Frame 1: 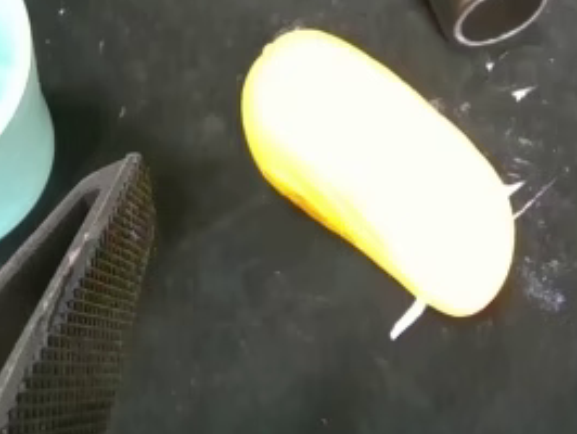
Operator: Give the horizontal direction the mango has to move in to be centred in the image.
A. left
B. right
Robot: A. left
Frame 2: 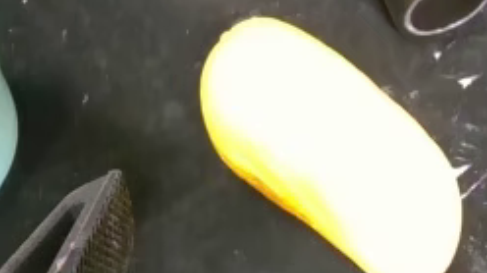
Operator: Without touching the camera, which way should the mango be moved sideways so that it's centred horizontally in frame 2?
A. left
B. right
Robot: A. left
